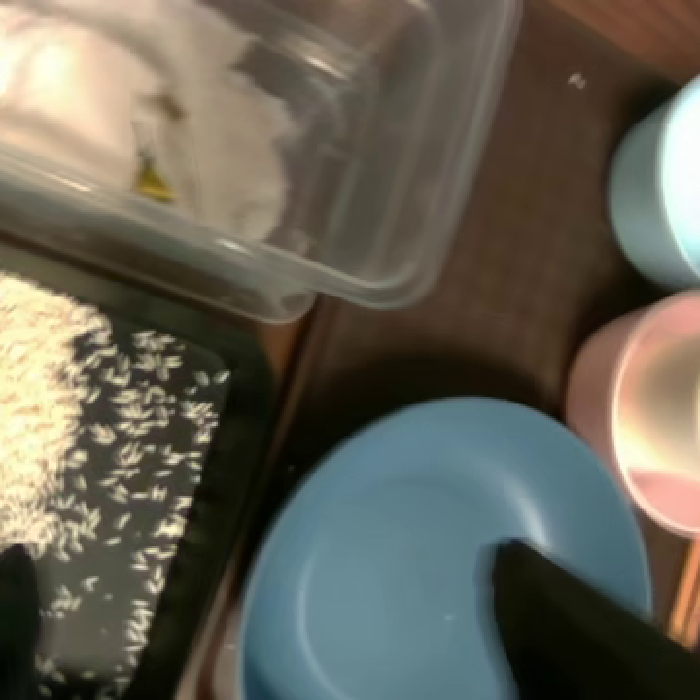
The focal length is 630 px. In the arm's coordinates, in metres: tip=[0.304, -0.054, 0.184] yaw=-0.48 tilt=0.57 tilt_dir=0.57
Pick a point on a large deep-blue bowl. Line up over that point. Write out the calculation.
Large deep-blue bowl: pixel (413, 545)
Spot straight below the gripper: (126, 439)
Error right in the picture ~ 0.138 m
Error up in the picture ~ -0.055 m
Picture right, in the arm's axes = (cos(yaw), sin(yaw)) = (cos(-0.48), sin(-0.48)) = (0.887, -0.462)
Picture up, in the arm's axes = (-sin(yaw), cos(yaw)) = (0.462, 0.887)
Move = error right * picture right + error up * picture up = 0.138 * (0.887, -0.462) + (-0.055) * (0.462, 0.887) = (0.097, -0.113) m
Goal = tip + move = (0.304, -0.054) + (0.097, -0.113) = (0.401, -0.167) m
Distance to move = sqrt(0.097**2 + (-0.113)**2) = 0.149 m
Lined up before moving (within 0.02 m)? 0.149 >= 0.02, so no
